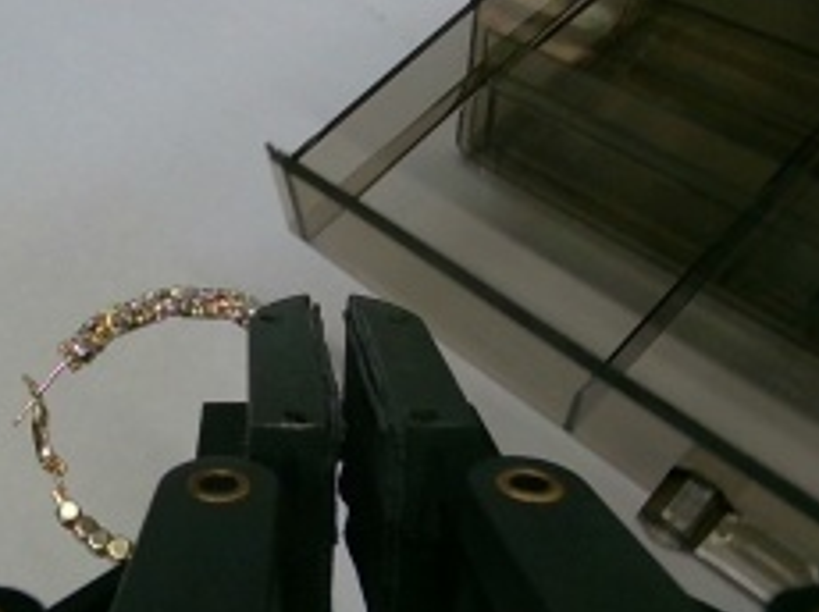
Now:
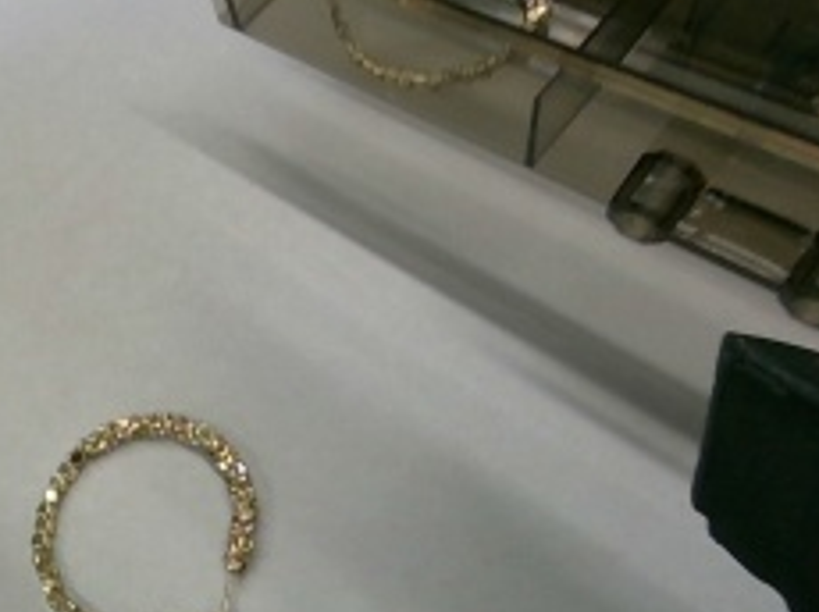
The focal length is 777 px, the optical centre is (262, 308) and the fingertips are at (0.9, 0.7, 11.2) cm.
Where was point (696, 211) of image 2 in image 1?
[716, 537]
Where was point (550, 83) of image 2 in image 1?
[587, 384]
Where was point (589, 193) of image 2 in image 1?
[627, 472]
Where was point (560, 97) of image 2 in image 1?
[600, 398]
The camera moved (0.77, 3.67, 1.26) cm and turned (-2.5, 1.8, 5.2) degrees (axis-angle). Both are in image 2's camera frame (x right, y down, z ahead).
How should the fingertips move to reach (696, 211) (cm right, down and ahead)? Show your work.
Same point in image 1: (716, 537)
Lens distortion: small
With the camera's turn undone = (716, 537) rotated by (2.5, -1.8, -5.2) degrees = (696, 457)
Shift in y = 457 − 211 = 246 px
Pixels from centre = 457 − 308 = 149 px
Depth = (focal length × move down − pixels from centre × move ahead) / shift = (777 × 3.67 − 149 × 1.26) / 246 = (2851.59 − 187.74) / 246 = 2663.85 / 246 = 10.8 cm
Right of the camera = (x − centre x) × depth / focal length = (696 − 262) × 10.8 / 777 = 6.0 cm
Down from the camera = (y − centre y) × depth / focal length = (211 − 308) × 10.8 / 777 = -1.3 cm
Offset = (right, down, depth) − fingertips = (6.0, -1.3, 10.8) − (0.9, 0.7, 11.2) = (5.1, -2.0, -0.4) cm
Between the fingers? no
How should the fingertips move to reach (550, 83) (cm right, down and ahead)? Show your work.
Same point in image 1: (587, 384)
Lens distortion: small
With the camera's turn undone = (587, 384) rotated by (2.5, -1.8, -5.2) degrees = (562, 321)
Shift in y = 321 − 83 = 238 px
Pixels from centre = 321 − 308 = 13 px
Depth = (focal length × move down − pixels from centre × move ahead) / shift = (777 × 3.67 − 13 × 1.26) / 238 = (2851.59 − 16.38) / 238 = 2835.21 / 238 = 11.9 cm
Right of the camera = (x − centre x) × depth / focal length = (550 − 262) × 11.9 / 777 = 4.4 cm
Down from the camera = (y − centre y) × depth / focal length = (83 − 308) × 11.9 / 777 = -3.4 cm
Offset = (right, down, depth) − fingertips = (4.4, -3.4, 11.9) − (0.9, 0.7, 11.2) = (3.5, -4.1, 0.7) cm
Between the fingers? no
